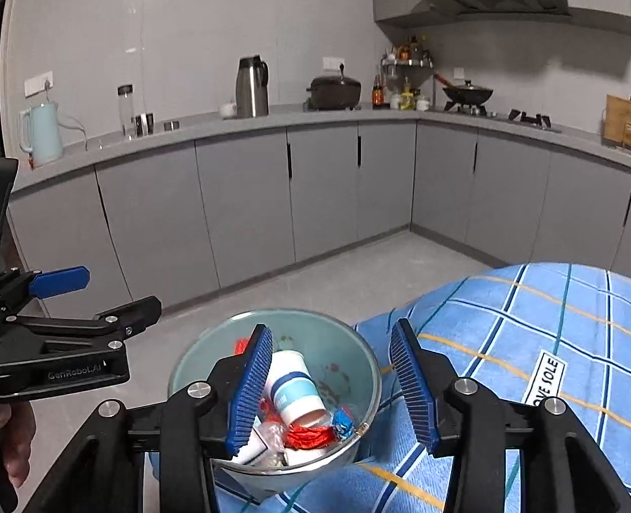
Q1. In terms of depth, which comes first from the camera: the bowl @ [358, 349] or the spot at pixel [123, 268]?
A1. bowl @ [358, 349]

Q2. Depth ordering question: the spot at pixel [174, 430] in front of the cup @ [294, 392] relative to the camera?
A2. yes

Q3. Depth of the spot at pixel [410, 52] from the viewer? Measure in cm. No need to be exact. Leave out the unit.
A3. 185

